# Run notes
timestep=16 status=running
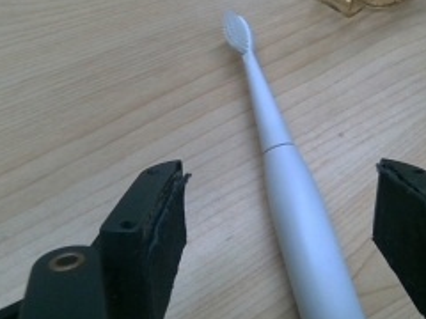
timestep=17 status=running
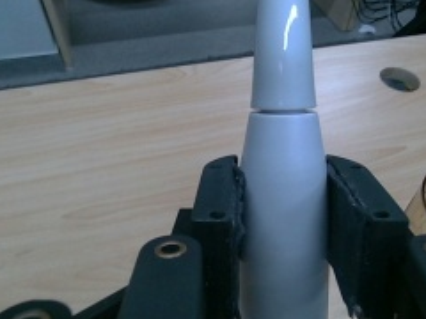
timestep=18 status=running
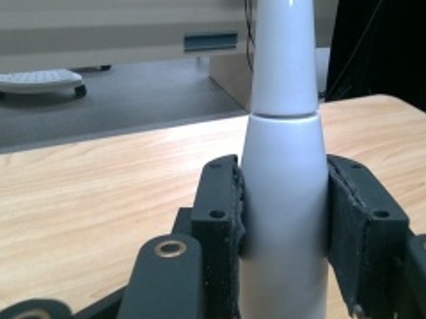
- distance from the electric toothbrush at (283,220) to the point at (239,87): 1.709 meters
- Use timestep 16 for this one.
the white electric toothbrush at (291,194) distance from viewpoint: 0.165 meters
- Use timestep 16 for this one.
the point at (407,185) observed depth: 0.084 meters
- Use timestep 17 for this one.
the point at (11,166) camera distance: 0.359 meters
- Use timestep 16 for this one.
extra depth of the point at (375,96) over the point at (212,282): 0.036 meters
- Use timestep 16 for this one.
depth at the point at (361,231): 0.179 meters
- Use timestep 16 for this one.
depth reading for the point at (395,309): 0.166 meters
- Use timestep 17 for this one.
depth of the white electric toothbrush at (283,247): 0.089 meters
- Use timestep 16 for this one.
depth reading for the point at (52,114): 0.204 meters
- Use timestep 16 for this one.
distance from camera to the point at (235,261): 0.175 meters
